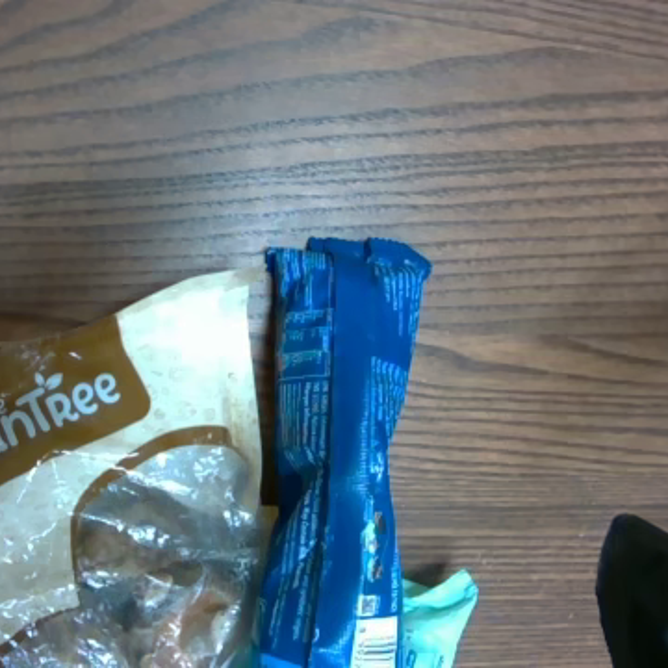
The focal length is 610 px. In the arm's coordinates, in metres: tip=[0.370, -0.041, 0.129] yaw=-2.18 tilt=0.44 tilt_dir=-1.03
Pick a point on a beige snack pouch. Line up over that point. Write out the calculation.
Beige snack pouch: at (71, 436)
Going straight down, the gripper lands at: (209, 419)
Offset right in the image ≈ -0.043 m
Offset up in the image ≈ -0.003 m
Image right, in the arm's axes = (cos(yaw), sin(yaw)) = (cos(-2.18), sin(-2.18)) = (-0.572, -0.820)
Image up, in the arm's axes = (-sin(yaw), cos(yaw)) = (0.820, -0.572)
Move = offset right × image right + offset up × image up = -0.043 × (-0.572, -0.820) + (-0.003) × (0.820, -0.572) = (0.022, 0.037) m
New position = tip + move = (0.370, -0.041) + (0.022, 0.037) = (0.392, -0.004) m
Distance to move = √(0.022² + 0.037²) = 0.043 m
Lined up already (within 0.02 m)? 0.043 ≥ 0.02, so no
